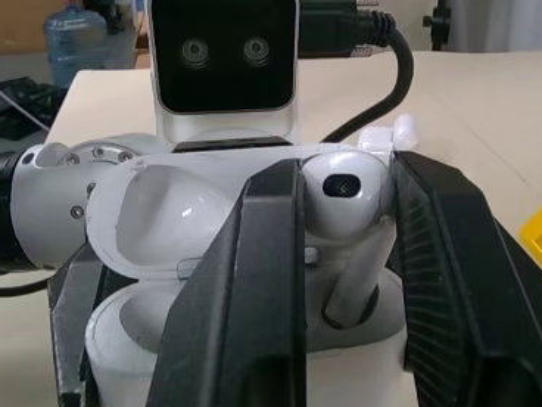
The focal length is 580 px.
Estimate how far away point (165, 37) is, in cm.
16.0
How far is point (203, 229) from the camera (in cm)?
10.8
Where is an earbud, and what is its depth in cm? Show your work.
Location: (348, 196)
Edge pixels: (344, 150), (351, 239)
Apparent span = sqrt((351 - 344)^2 + (239 - 150)^2) = 89 px
Actual span ≈ 1.5 cm
Distance = focal length * actual span / apparent span = 580 * 1.5 / 89 = 9.8 cm
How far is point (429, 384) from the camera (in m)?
0.071
